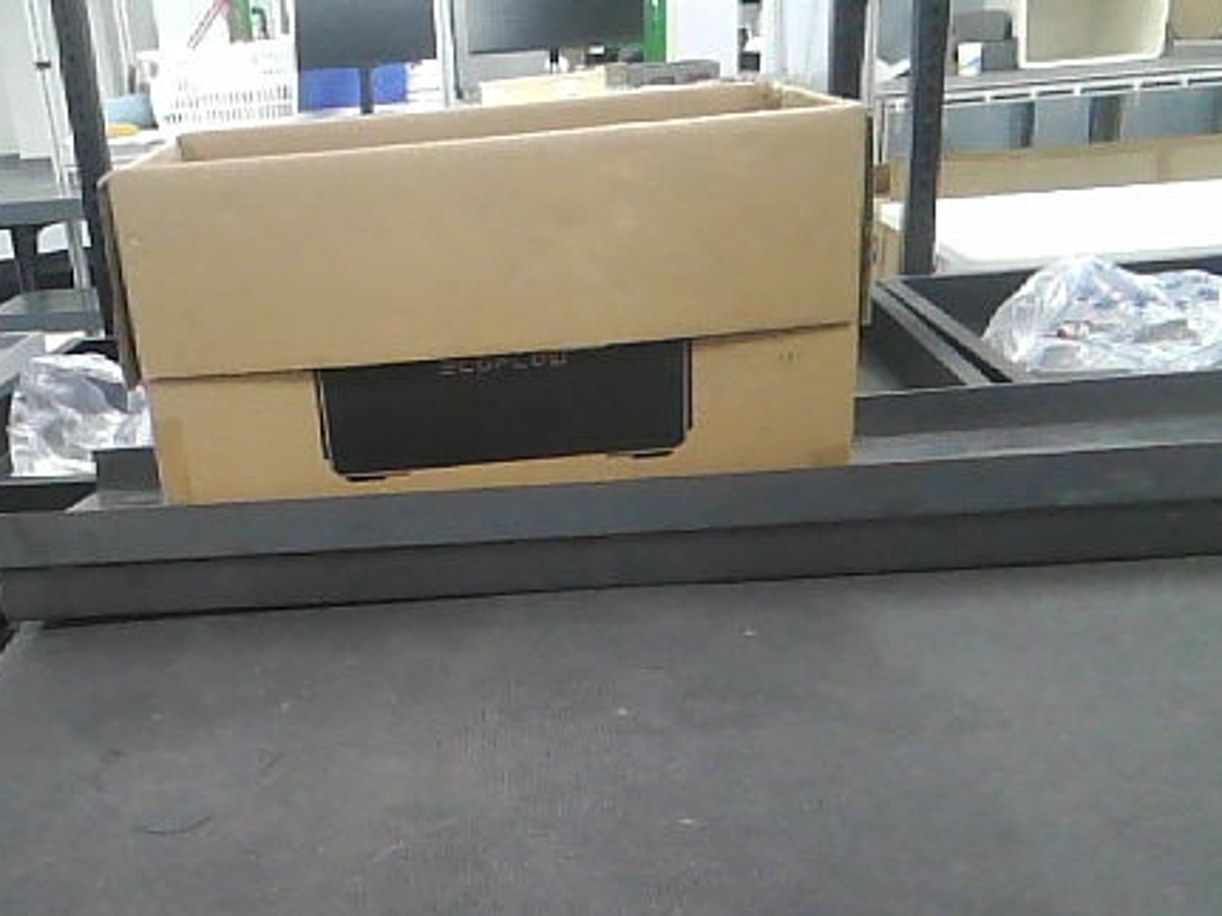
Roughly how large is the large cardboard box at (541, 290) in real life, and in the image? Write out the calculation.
Physical span ~ 45.1 cm
Edge pixels: (135, 320), (859, 268)
Span in pixels = sqrt((859 - 135)**2 + (320 - 268)**2) = 726 px
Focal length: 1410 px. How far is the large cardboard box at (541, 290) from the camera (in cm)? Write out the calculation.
Depth = focal length * physical span / span in pixels = 1410 * 45.1 / 726 = 87.6 cm
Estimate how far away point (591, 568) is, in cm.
92.8
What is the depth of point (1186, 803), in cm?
66.4
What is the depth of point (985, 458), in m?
0.888
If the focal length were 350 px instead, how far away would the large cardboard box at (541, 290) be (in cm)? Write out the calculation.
Depth = focal length * physical span / span in pixels = 350 * 45.1 / 726 = 21.7 cm
